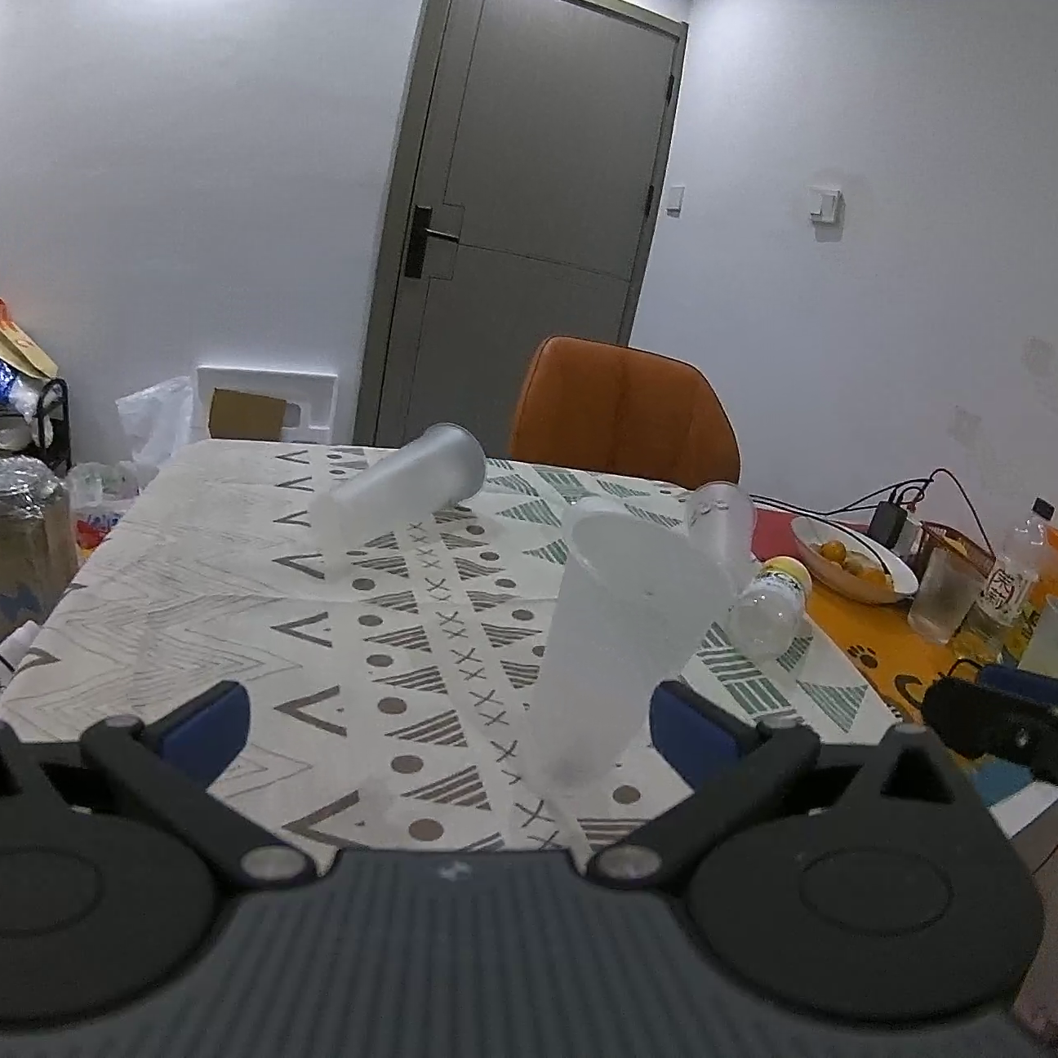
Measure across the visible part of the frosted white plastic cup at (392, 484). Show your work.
Physical span: about 6.3 cm
Opposite edges: (379, 460), (412, 521)
Span in the image = sqrt((412 - 379)^2 + (521 - 460)^2) = 69 px
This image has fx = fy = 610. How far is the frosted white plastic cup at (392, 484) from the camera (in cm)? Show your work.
Depth = focal length * physical span / span in the image = 610 * 6.3 / 69 = 55.7 cm
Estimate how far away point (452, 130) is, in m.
1.551
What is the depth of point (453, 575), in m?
0.520
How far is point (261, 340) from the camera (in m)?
1.757
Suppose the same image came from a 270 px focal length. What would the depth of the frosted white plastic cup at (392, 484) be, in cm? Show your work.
Depth = focal length * physical span / span in the image = 270 * 6.3 / 69 = 24.7 cm
